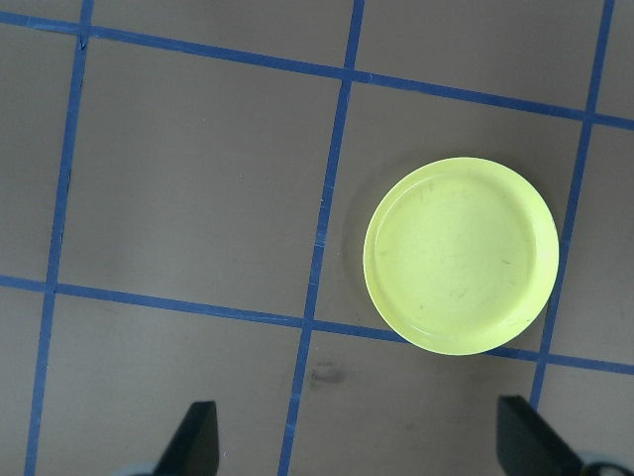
In this picture, how far from the camera is the yellow plate at (x=460, y=255) (mm)? A rough figure will do.
=> 439 mm
I want to know how far the spot at (x=444, y=419) is from the camera. Report lengths in mm. A rough figure will do.
=> 455 mm
What's the distance from my viewpoint to the spot at (x=494, y=26) (mm)? A rough figure will do.
=> 424 mm
Estimate the distance between the camera and the spot at (x=163, y=162). Report lengths in mm. A rough figure will do.
=> 422 mm
How far does the camera sit from the spot at (x=292, y=200) (mm)? A rough figure will do.
=> 430 mm
Can you tell how far the spot at (x=211, y=362) is from the camera (mm)? A rough figure will do.
=> 440 mm
Quick one: depth of the spot at (x=517, y=175) (mm)? A rough figure will do.
=> 422 mm
